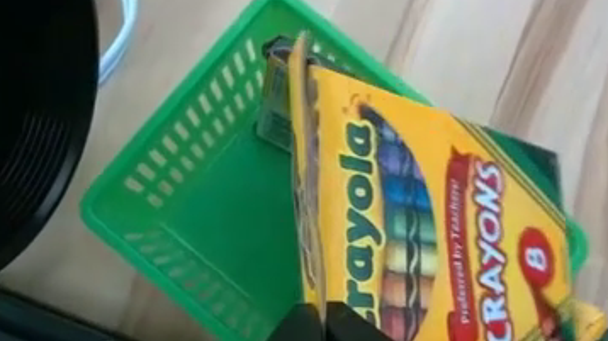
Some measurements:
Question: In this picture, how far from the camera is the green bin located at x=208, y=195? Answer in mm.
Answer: Roughly 248 mm from the viewpoint.

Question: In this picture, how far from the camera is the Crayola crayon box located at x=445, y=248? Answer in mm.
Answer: Roughly 136 mm from the viewpoint.

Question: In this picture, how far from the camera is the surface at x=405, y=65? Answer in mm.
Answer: Roughly 263 mm from the viewpoint.

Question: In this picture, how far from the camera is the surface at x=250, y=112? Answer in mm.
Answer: Roughly 249 mm from the viewpoint.

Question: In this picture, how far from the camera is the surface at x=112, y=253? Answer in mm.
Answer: Roughly 241 mm from the viewpoint.

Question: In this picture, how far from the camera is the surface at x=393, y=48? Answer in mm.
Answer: Roughly 264 mm from the viewpoint.

